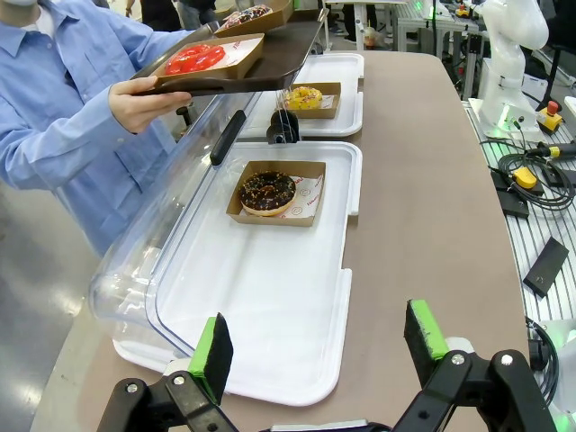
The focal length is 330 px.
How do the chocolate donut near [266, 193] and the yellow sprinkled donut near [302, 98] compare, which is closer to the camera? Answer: chocolate donut
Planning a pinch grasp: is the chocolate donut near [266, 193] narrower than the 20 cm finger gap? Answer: Yes
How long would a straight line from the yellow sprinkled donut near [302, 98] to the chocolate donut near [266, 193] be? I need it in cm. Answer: 31.2
